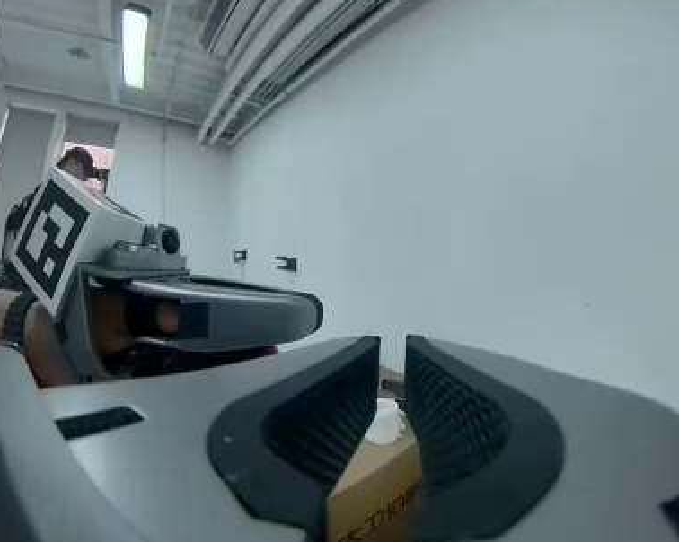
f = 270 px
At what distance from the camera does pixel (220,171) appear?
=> ~3.47 m
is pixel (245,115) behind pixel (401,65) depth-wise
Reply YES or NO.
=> YES
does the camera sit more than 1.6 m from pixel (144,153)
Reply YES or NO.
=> YES
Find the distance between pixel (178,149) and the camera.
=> ~3.22 m
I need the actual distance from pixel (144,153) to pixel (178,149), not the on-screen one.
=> ~0.45 m
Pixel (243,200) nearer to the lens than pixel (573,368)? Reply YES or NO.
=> NO
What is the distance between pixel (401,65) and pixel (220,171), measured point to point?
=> ~3.10 m
